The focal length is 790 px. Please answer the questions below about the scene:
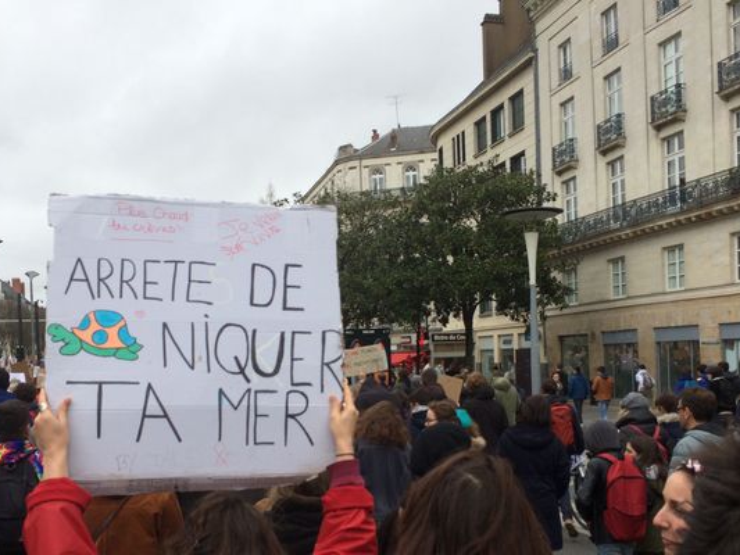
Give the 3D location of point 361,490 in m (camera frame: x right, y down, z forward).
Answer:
(-0.02, 0.63, 2.35)

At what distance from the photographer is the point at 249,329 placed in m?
2.62

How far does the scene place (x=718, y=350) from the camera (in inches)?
1009

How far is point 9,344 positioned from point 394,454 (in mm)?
80597

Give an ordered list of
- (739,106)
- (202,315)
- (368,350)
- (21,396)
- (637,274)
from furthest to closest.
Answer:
1. (637,274)
2. (739,106)
3. (368,350)
4. (21,396)
5. (202,315)

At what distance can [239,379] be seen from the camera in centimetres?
258

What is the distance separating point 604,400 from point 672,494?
20351mm

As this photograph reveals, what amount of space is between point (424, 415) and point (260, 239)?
599cm

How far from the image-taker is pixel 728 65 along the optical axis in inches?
1020

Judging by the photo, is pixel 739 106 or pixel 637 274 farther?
pixel 637 274

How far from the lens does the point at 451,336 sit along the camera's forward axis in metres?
37.7

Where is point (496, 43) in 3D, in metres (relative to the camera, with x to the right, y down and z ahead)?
(7.13, -13.21, 44.91)

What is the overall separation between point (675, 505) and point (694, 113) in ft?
91.8

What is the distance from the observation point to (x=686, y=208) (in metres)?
27.5

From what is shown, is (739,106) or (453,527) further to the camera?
(739,106)

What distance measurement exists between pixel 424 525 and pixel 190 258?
1280 mm

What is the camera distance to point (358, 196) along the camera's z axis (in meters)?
36.9

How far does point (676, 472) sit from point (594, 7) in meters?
34.2

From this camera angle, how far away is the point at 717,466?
57.9 inches

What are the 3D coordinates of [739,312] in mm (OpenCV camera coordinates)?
(11492, 1102, 24883)

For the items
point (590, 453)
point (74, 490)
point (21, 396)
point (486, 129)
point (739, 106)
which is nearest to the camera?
point (74, 490)

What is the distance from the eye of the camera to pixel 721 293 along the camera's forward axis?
25.8 meters

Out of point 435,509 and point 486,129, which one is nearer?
point 435,509
